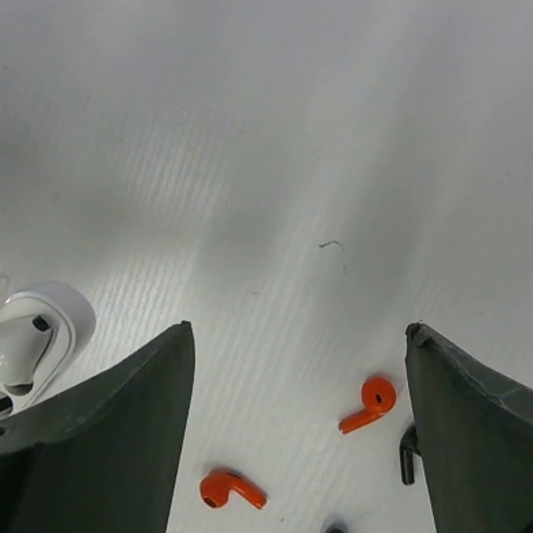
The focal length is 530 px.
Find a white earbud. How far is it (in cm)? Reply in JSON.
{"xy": [10, 350], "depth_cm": 11.6}
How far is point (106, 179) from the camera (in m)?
0.23
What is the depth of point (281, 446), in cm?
24.9
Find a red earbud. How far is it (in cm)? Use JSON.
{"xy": [377, 391], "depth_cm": 23.5}
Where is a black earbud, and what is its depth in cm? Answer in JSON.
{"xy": [410, 476], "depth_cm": 24.4}
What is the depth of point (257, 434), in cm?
24.9
